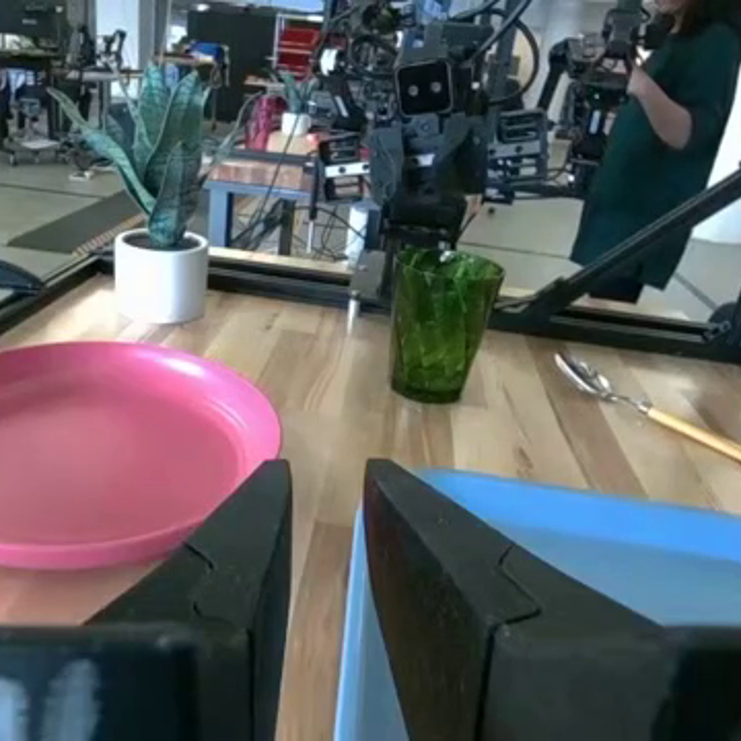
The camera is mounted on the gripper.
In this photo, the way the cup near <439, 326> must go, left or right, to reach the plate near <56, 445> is left.
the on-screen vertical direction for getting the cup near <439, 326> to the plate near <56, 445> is down
